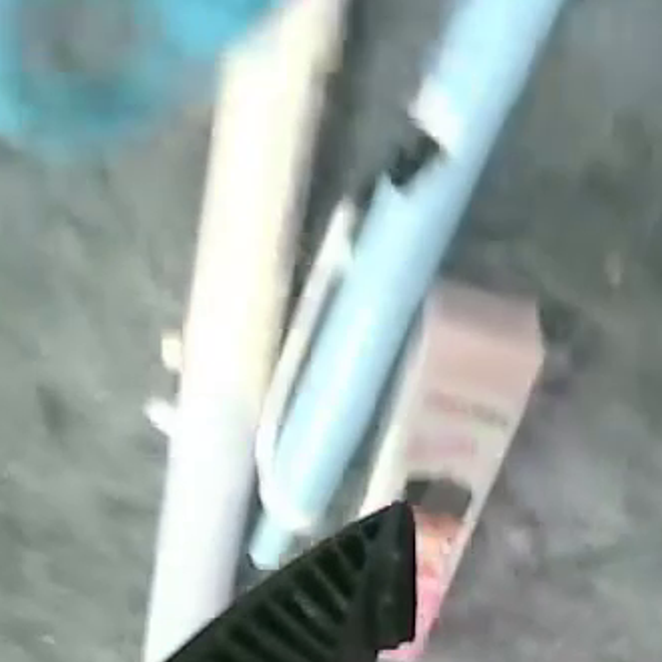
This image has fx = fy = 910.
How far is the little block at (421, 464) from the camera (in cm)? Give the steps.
True span: about 1.7 cm
Opposite edges: (379, 448), (490, 491)
Apparent span = sqrt((490 - 379)^2 + (491 - 448)^2) = 119 px
Distance = focal length * true span / apparent span = 910 * 1.7 / 119 = 13.0 cm
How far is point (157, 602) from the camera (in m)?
0.15
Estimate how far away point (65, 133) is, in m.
0.12
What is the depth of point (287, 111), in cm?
11.2
